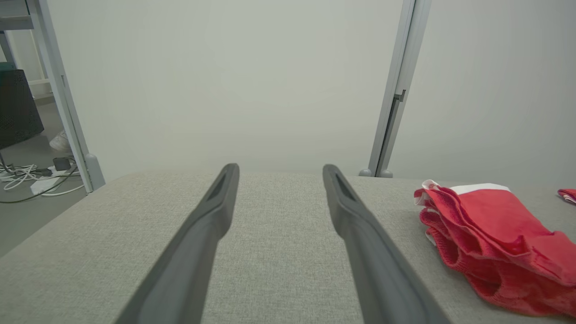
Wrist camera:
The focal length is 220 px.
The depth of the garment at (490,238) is 20cm.
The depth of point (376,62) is 61cm.
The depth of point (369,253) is 6cm.
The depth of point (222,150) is 74cm.
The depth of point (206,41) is 61cm.
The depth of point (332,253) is 25cm.
